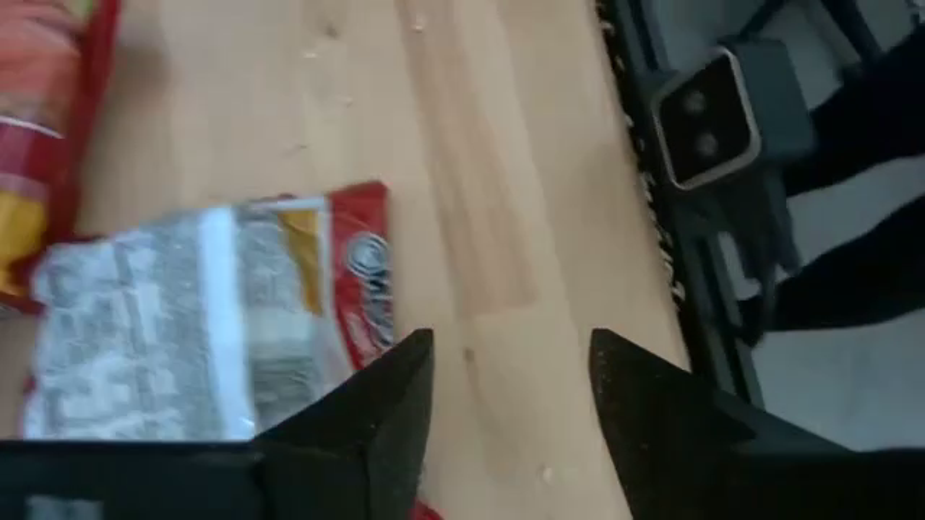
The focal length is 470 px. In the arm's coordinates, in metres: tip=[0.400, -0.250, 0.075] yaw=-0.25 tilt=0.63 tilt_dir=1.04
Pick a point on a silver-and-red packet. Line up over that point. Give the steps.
Silver-and-red packet: at (201, 340)
Where the gripper would land: (452, 362)
Error right in the picture: about -0.082 m
Error up in the picture: about 0.004 m
Picture right, in the arm's axes = (cos(yaw), sin(yaw)) = (cos(-0.25), sin(-0.25)) = (0.969, -0.247)
Picture up, in the arm's axes = (-sin(yaw), cos(yaw)) = (0.247, 0.969)
Move = error right * picture right + error up * picture up = -0.082 * (0.969, -0.247) + 0.004 * (0.247, 0.969) = (-0.078, 0.024) m
New position = tip + move = (0.400, -0.250) + (-0.078, 0.024) = (0.322, -0.226) m
Distance to move = sqrt((-0.078)^2 + 0.024^2) = 0.082 m
Lined up before the move (within 0.02 m)? 0.082 >= 0.02, so no
